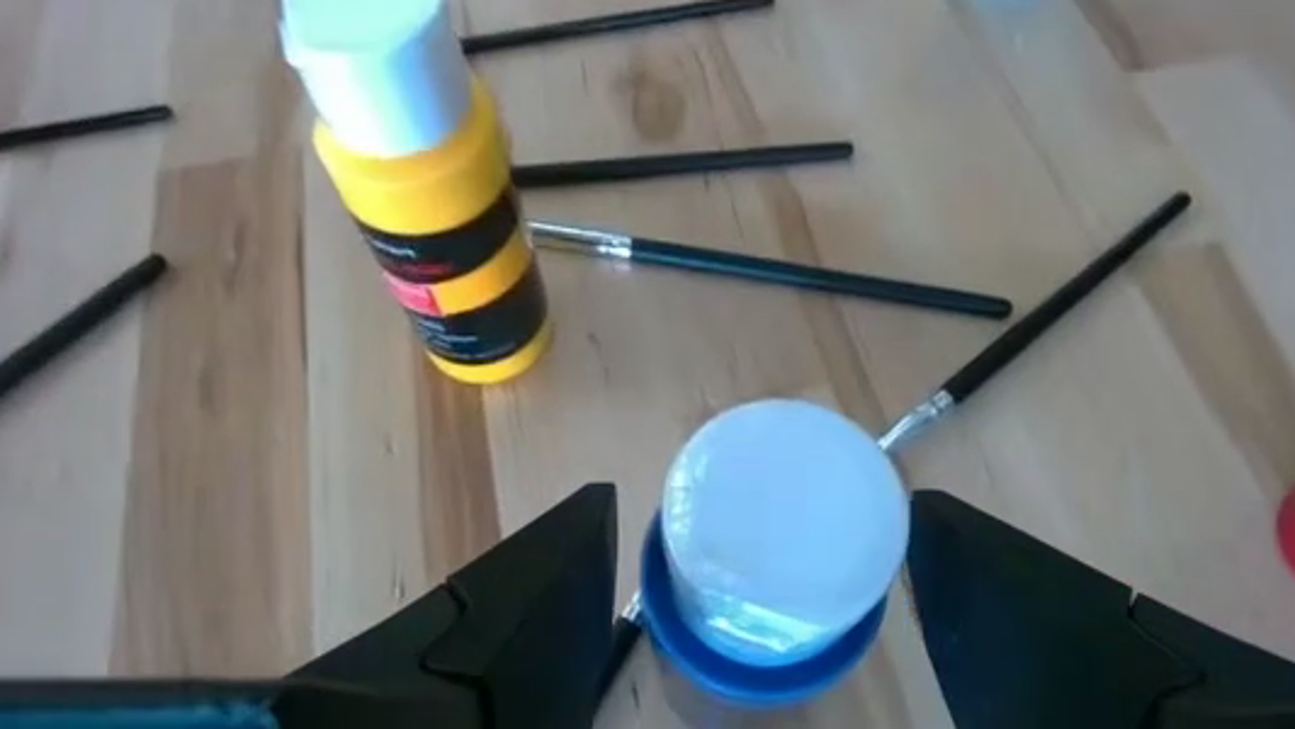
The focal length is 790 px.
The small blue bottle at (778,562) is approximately 0.026 m in width.
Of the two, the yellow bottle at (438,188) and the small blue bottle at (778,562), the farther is the yellow bottle.
